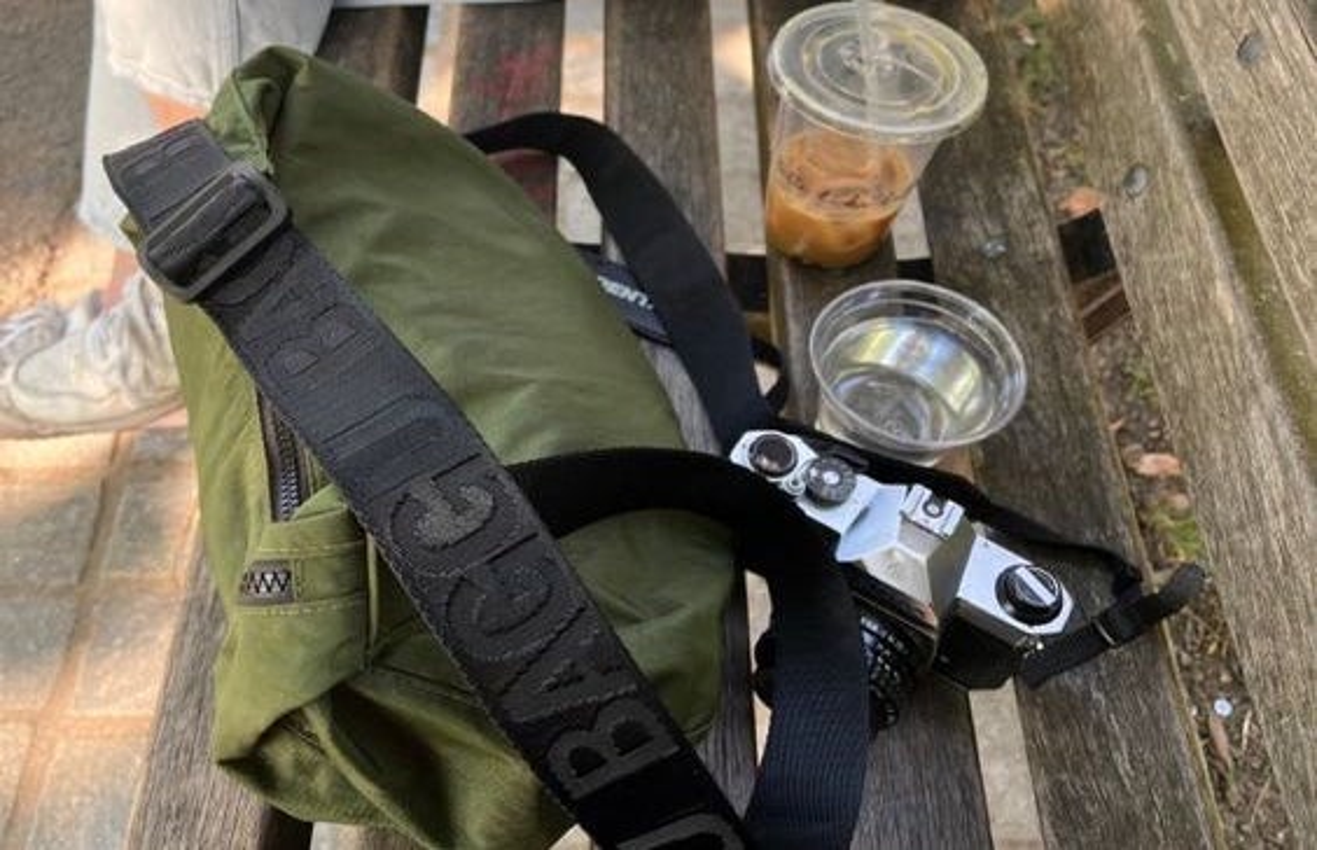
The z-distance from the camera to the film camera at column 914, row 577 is 68.4 cm.
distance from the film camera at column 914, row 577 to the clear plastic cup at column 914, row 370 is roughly 16.8 cm
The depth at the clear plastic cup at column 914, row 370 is 83.1 cm.
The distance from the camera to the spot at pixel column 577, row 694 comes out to 60.9 cm.
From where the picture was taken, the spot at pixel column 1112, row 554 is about 75.9 cm away.
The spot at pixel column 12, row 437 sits 111.5 cm from the camera.
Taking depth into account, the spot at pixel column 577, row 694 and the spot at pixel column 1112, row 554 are 25.9 cm apart.
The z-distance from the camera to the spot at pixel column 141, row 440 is 112.4 cm.
